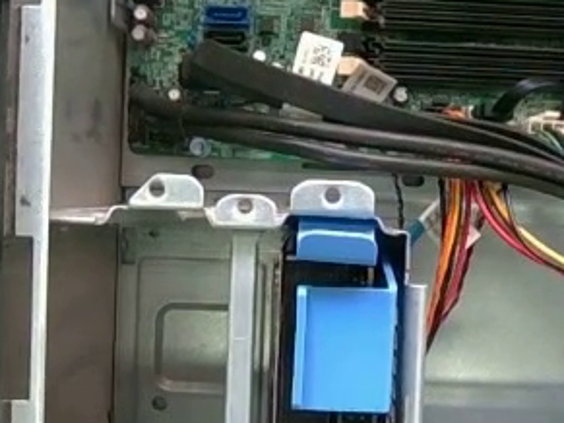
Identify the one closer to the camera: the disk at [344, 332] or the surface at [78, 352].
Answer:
the disk at [344, 332]
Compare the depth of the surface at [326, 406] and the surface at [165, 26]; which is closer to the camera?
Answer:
the surface at [326, 406]
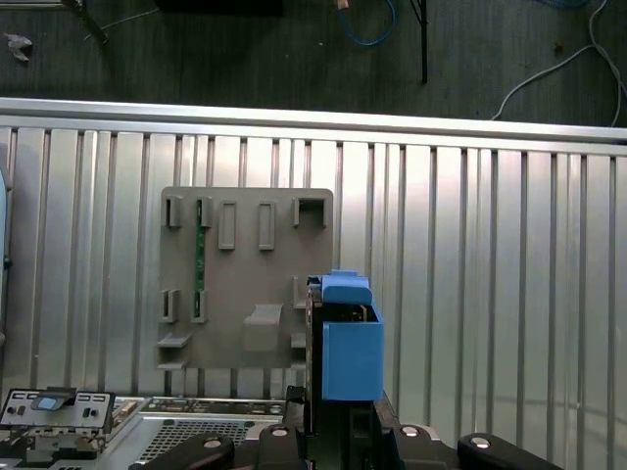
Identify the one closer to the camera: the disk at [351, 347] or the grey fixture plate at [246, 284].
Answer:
the disk
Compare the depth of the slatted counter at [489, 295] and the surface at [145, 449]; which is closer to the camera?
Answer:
the surface at [145, 449]
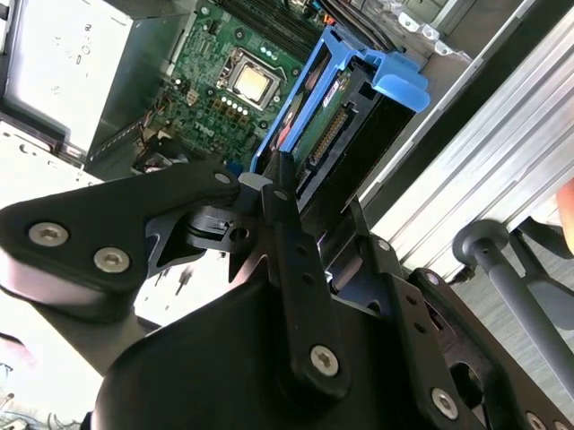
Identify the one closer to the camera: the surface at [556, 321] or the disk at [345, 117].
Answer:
the disk at [345, 117]
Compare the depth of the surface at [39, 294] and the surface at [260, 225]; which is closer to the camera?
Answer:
the surface at [39, 294]
